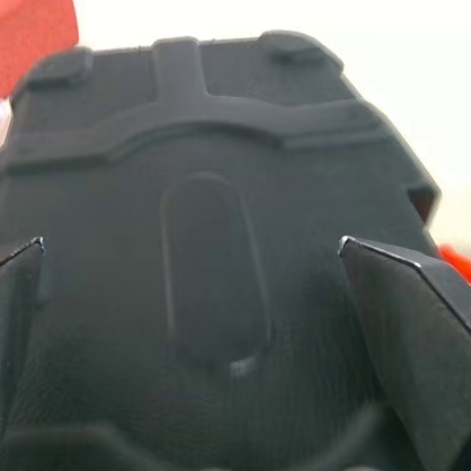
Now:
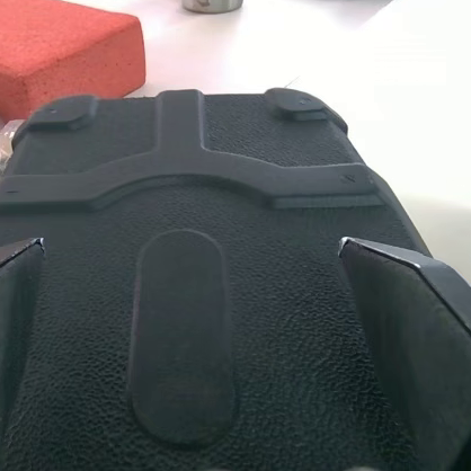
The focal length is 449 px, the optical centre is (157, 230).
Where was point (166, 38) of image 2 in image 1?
out of view
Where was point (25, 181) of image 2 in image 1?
moved
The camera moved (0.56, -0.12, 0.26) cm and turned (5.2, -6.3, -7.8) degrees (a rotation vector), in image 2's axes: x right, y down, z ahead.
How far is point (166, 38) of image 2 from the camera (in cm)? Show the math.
Same point in image 1: out of view, so can't triangulate
Estimated depth ≈ 34.8 cm
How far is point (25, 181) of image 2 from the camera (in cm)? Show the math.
Same point in image 1: it moved, so can't triangulate
Estimated depth ≈ 14.6 cm
